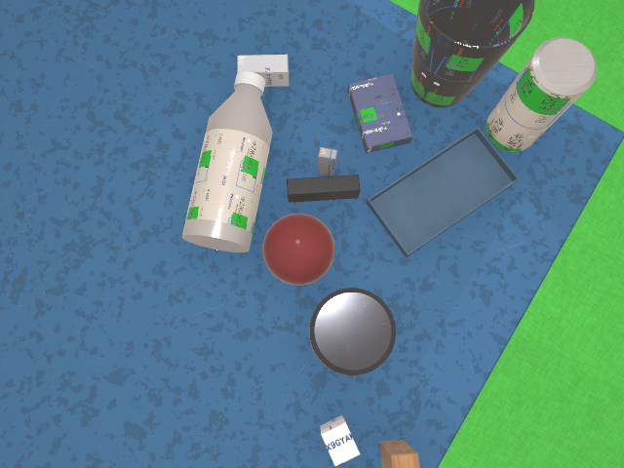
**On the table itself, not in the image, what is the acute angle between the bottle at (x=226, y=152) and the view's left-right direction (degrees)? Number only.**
80

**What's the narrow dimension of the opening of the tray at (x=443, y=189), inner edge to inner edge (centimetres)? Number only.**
6.5

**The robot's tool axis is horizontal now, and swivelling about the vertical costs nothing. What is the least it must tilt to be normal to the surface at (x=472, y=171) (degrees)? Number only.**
90

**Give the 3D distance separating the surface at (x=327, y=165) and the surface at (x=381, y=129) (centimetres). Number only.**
7.2

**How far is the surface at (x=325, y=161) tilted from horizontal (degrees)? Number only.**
89

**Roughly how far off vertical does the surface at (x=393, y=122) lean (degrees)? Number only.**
90

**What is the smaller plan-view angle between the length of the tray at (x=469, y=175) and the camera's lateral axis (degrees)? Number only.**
34

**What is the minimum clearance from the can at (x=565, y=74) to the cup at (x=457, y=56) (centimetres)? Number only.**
1.8

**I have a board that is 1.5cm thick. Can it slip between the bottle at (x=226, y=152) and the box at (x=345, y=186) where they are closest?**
yes

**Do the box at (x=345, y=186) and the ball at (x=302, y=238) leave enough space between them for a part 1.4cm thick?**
yes

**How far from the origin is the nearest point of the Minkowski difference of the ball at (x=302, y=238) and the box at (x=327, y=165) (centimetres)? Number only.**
5.5

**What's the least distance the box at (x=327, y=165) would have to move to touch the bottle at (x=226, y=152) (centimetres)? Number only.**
5.0

